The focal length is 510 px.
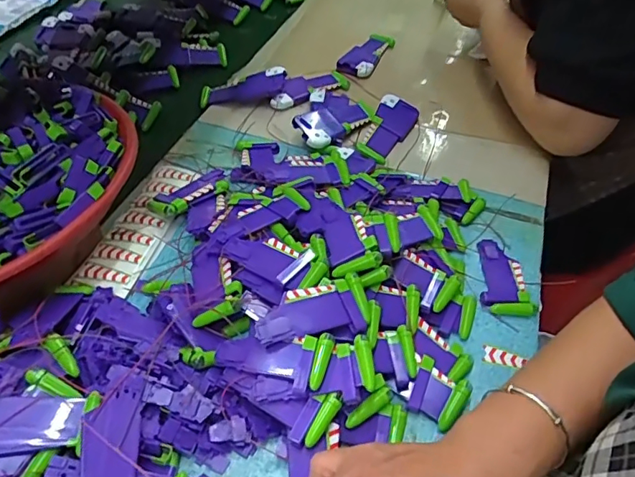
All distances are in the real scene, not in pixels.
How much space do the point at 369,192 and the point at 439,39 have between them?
1.490 feet

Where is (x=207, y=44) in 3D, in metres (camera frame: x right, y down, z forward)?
(-0.170, -0.299, 0.790)

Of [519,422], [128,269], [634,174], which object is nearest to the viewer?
[519,422]

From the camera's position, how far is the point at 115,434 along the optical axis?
35.1cm

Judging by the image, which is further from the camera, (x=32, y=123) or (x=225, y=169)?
(x=225, y=169)

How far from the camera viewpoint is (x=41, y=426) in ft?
1.12

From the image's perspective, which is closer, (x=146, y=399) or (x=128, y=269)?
(x=146, y=399)

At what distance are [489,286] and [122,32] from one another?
665 millimetres

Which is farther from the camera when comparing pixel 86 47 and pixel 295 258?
pixel 86 47

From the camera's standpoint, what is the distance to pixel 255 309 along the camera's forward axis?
42.7cm

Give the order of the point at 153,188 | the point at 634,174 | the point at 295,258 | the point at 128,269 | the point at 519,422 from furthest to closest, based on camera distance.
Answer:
the point at 634,174 → the point at 153,188 → the point at 128,269 → the point at 295,258 → the point at 519,422

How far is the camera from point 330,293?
410mm

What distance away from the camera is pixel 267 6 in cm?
92.0

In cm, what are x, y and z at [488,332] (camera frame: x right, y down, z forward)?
(15.5, 8.6, 46.0)

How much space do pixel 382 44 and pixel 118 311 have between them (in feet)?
1.94

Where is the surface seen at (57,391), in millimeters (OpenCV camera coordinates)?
(-183, 107, 361)

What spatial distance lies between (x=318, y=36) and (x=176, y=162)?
50.7 centimetres

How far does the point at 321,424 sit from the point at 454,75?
58.0 cm

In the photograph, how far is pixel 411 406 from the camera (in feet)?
1.32

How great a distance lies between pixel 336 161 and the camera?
22.40 inches

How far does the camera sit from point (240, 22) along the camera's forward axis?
0.89 meters

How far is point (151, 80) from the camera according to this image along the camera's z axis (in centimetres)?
73.4

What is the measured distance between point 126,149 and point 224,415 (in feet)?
0.86
